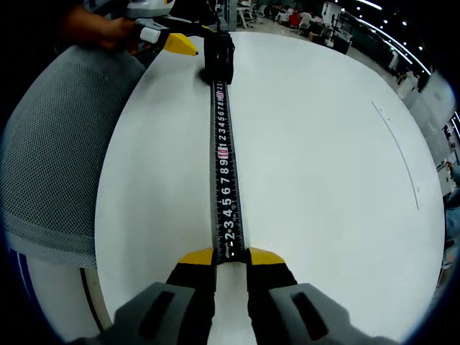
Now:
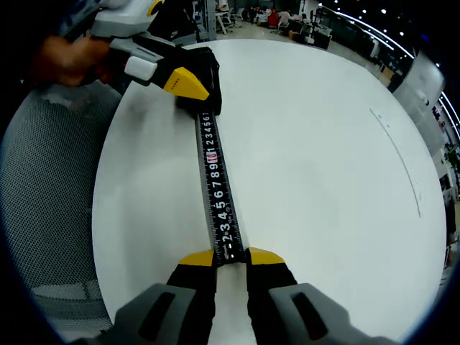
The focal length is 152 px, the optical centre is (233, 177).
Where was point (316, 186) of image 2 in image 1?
[308, 143]
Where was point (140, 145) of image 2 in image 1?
[161, 102]
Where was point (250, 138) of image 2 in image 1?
[254, 102]
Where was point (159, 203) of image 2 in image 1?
[171, 141]
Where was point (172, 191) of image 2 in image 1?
[183, 132]
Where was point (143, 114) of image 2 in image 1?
[165, 81]
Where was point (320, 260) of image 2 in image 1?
[310, 207]
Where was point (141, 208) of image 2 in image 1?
[154, 145]
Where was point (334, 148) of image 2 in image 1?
[328, 120]
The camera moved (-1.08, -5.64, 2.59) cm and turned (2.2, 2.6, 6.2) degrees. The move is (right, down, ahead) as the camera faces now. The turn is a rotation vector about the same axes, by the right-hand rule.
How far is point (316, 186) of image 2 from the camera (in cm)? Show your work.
Match in image 1: (308, 143)
Lens distortion: too large to triangulate
Estimated depth ≈ 15.3 cm
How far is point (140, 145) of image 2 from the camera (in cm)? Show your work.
Match in image 1: (161, 102)
Lens distortion: too large to triangulate
Estimated depth ≈ 17.6 cm
